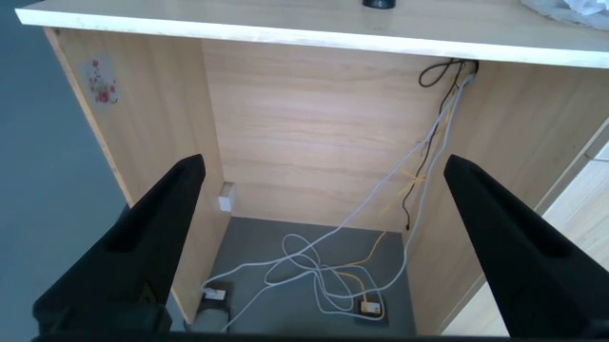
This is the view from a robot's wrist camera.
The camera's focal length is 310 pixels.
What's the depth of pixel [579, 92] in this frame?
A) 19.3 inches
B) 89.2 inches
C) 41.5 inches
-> A
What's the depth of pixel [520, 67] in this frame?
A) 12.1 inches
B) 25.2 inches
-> B
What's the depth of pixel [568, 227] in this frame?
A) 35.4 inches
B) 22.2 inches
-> B
